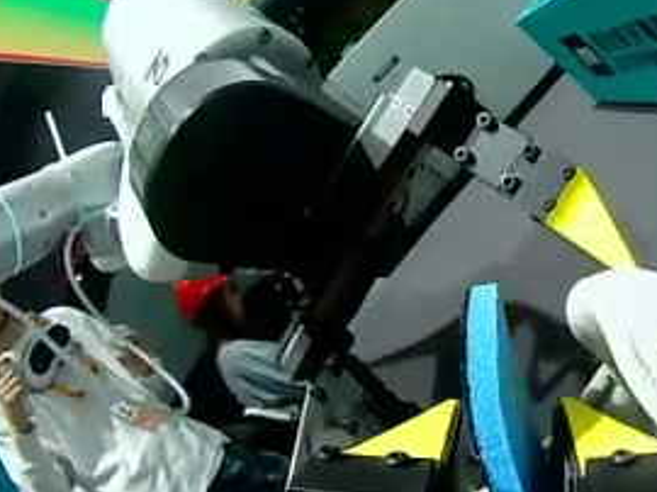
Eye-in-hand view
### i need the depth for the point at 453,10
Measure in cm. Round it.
226 cm

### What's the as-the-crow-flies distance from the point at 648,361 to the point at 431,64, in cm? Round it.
247 cm

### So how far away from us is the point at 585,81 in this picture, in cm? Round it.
49 cm

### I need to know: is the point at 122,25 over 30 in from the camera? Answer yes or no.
no

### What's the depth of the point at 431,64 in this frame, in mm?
2346 mm

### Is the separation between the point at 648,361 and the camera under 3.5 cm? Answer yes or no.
no

